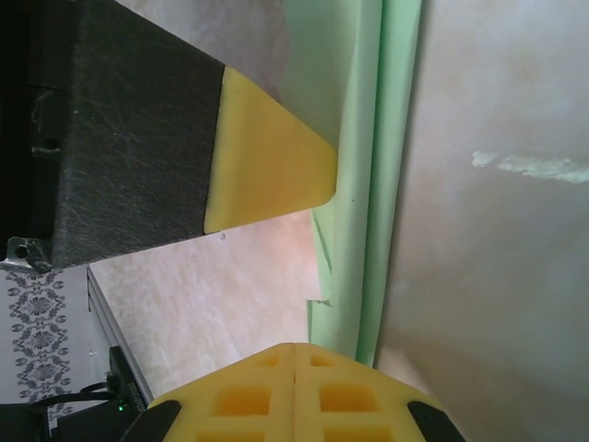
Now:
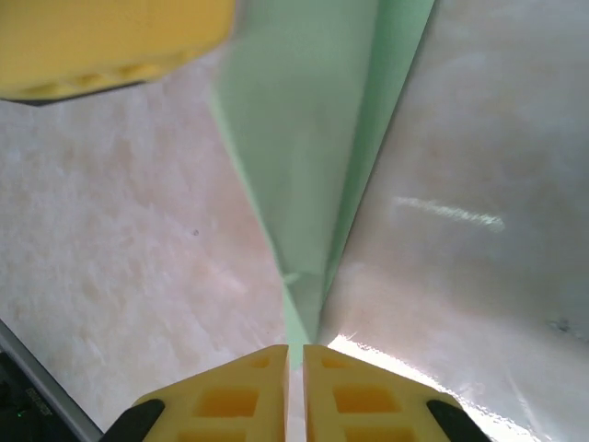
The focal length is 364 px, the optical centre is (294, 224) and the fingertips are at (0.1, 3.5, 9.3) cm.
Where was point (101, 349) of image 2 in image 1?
[167, 354]
